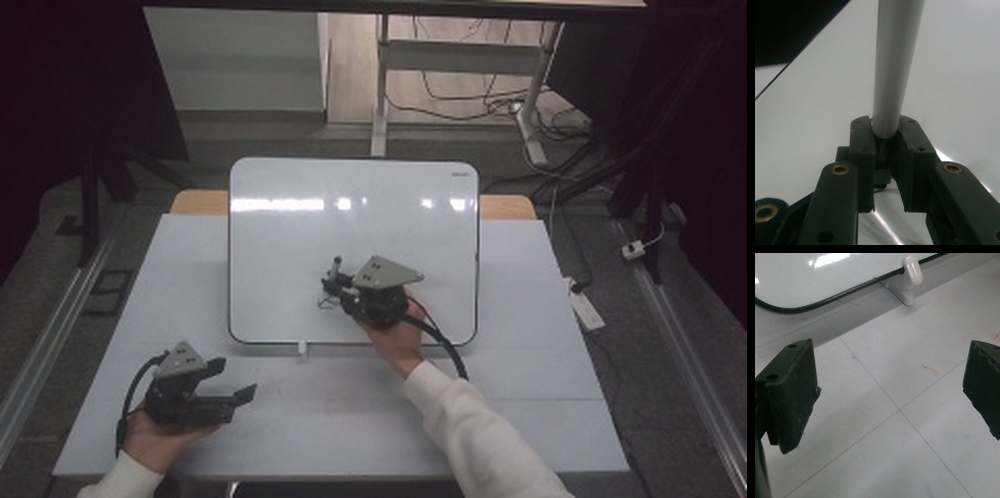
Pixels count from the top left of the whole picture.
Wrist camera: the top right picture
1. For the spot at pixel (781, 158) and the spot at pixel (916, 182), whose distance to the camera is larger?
The spot at pixel (781, 158), it's more distant.
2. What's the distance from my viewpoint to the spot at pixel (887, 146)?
96 mm, roughly.
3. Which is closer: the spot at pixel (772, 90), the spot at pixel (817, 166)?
The spot at pixel (817, 166), by the look of it.
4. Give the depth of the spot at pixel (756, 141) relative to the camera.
Estimated at 187 mm.
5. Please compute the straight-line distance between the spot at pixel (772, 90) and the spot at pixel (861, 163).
Around 171 mm.
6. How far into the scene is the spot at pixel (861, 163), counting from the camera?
77 mm, roughly.
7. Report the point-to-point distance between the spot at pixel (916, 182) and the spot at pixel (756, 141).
Approximately 162 mm.
